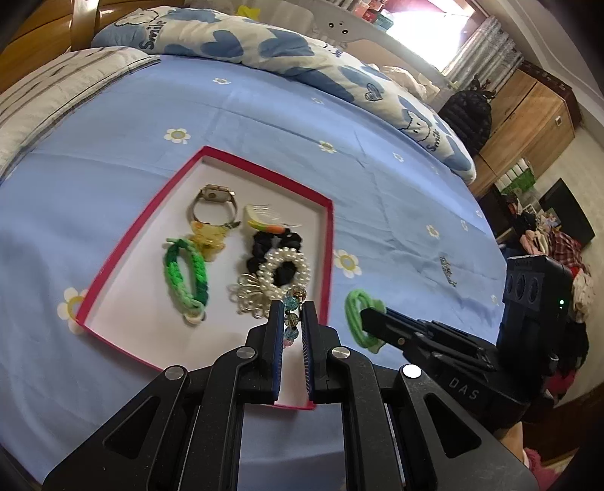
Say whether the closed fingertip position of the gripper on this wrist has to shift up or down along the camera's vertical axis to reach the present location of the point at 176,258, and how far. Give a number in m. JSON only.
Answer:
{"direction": "up", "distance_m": 0.025}

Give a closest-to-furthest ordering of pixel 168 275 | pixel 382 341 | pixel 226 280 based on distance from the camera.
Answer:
1. pixel 382 341
2. pixel 168 275
3. pixel 226 280

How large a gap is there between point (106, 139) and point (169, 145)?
118mm

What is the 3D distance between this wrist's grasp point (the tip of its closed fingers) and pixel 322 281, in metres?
0.14

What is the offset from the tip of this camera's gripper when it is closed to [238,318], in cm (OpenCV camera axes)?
(-5.1, 3.3, 8.2)

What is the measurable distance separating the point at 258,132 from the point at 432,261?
0.45 m

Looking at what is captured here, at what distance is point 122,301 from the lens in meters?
0.17

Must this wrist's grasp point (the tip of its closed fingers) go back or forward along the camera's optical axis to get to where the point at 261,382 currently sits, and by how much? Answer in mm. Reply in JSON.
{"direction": "back", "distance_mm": 60}

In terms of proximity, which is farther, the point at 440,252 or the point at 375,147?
the point at 375,147

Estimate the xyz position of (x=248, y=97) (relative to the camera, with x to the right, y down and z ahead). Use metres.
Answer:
(-0.108, -0.379, 0.488)

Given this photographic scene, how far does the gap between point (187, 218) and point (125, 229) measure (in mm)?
75

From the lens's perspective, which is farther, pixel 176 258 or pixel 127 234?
pixel 176 258

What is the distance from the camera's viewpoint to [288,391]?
0.621 ft

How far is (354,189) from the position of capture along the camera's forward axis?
1.435 ft

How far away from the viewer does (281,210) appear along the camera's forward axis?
0.33 m

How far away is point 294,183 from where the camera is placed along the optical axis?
1.107 ft

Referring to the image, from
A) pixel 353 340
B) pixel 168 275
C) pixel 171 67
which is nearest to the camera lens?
pixel 168 275

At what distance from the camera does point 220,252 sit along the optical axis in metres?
0.25

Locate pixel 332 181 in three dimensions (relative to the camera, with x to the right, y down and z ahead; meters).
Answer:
(0.077, -0.126, 0.420)

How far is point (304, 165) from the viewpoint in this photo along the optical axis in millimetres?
413

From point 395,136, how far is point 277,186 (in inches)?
28.60

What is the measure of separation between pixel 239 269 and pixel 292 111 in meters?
0.48

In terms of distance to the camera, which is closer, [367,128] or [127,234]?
[127,234]

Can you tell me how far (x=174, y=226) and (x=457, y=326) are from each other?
1.648 feet

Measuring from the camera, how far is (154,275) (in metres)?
0.20

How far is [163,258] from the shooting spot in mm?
212

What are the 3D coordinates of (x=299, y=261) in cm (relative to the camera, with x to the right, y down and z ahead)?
(0.9, 1.4, 25.1)
